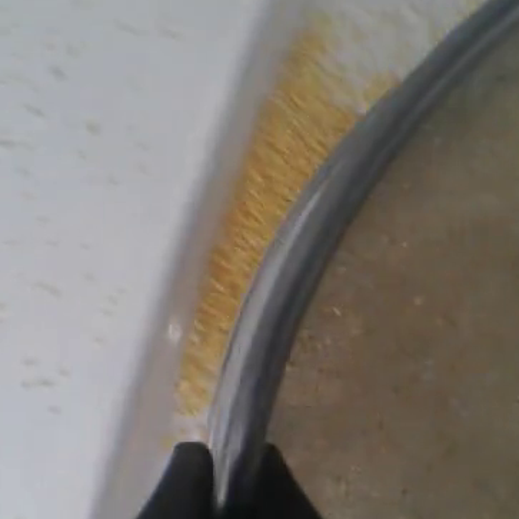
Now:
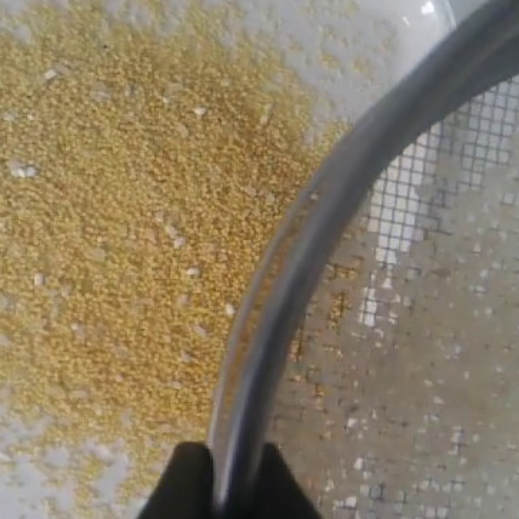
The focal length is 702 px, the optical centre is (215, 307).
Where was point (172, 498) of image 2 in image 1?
on the gripper
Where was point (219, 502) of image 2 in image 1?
on the gripper
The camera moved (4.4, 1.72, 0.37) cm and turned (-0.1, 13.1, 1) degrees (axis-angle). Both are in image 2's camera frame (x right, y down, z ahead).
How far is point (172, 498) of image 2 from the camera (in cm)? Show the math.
Match in image 1: it moves with the camera, so can't triangulate
Depth ≈ 9.5 cm
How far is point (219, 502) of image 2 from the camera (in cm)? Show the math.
Match in image 1: it moves with the camera, so can't triangulate
Depth ≈ 9.8 cm
